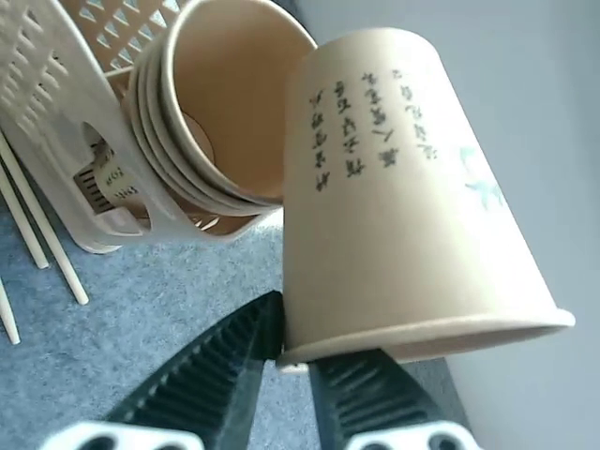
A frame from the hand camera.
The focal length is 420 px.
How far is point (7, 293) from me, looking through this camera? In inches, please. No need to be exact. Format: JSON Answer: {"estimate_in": 9}
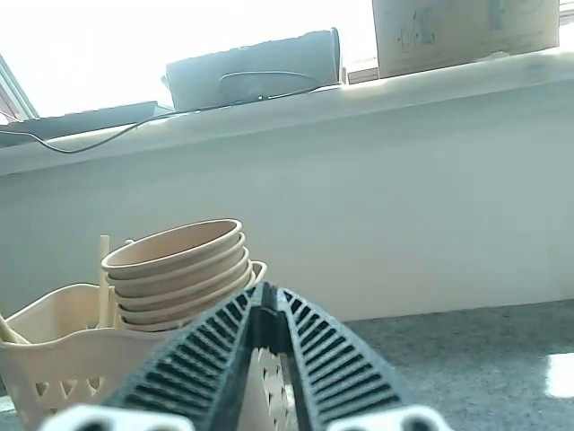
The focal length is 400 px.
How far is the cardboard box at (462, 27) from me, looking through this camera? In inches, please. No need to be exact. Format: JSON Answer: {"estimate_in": 17}
